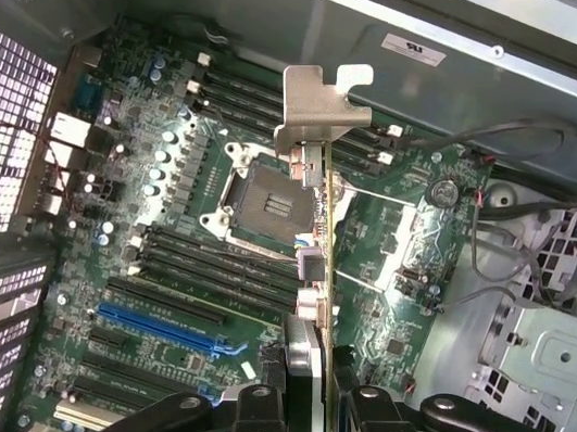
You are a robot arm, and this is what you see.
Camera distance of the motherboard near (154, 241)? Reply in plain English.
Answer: It's 0.311 m away.
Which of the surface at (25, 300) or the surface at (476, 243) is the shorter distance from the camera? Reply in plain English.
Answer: The surface at (25, 300), by the look of it.
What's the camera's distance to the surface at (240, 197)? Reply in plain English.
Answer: The camera is 0.316 m from the surface at (240, 197).
